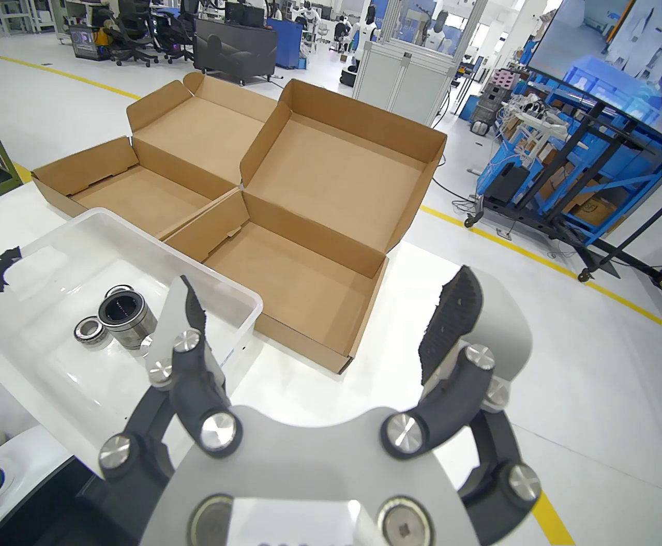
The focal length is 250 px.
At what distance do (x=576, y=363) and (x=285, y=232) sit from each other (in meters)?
1.712

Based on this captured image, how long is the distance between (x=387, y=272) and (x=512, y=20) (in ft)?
18.667

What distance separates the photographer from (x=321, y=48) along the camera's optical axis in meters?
5.114

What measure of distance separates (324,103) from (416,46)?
8.176ft

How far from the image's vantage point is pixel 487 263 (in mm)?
1632

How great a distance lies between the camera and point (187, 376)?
73 mm

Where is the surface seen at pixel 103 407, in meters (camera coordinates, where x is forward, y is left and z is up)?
(0.275, 0.260, -0.173)

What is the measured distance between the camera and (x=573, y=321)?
141.8cm

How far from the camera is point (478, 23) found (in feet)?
6.560

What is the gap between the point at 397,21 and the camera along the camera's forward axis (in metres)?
2.185

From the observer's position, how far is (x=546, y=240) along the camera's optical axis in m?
2.020

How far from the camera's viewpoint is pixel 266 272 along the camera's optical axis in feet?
1.473

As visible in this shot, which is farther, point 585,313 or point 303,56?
point 303,56

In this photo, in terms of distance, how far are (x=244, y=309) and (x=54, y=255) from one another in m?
0.269

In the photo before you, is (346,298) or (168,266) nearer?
(168,266)

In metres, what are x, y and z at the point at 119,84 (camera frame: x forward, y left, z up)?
(2.382, 2.106, 1.845)

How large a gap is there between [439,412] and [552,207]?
270.1 centimetres

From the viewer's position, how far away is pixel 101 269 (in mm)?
388

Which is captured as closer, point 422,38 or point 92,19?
point 422,38

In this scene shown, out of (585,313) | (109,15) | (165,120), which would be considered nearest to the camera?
(165,120)

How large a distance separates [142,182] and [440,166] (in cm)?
283.0

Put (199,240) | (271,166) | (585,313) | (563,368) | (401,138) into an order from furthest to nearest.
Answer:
(585,313) > (563,368) > (271,166) > (401,138) > (199,240)

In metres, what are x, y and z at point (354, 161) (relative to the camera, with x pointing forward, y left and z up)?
(0.483, -0.060, 0.198)
